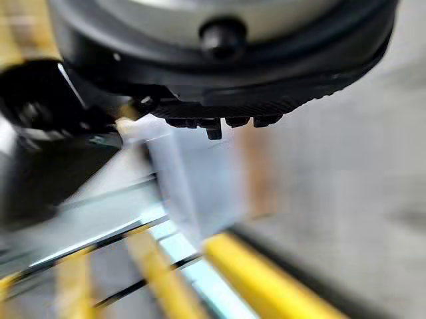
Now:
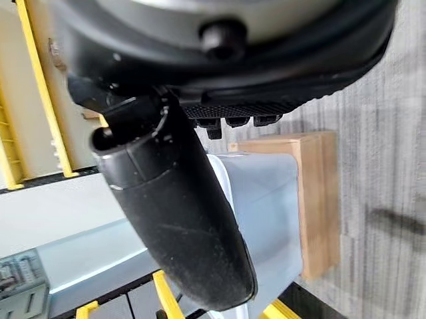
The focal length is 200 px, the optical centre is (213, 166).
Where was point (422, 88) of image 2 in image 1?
hidden
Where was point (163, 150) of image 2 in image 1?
moved
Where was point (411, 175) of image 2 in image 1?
[244, 158]
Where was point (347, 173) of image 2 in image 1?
[215, 161]
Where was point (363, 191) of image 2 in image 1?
[224, 172]
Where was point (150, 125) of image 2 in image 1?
moved
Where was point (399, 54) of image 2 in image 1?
hidden
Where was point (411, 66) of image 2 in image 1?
hidden
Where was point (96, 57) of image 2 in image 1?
on the gripper
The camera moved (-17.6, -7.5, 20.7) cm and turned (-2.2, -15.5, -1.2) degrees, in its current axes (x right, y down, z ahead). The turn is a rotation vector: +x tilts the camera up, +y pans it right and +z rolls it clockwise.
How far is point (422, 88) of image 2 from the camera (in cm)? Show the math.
Match in image 1: hidden, so can't triangulate
Estimated depth ~ 44.1 cm
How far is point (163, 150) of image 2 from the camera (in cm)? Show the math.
Match in image 1: it moved, so can't triangulate
Estimated depth ~ 6.2 cm
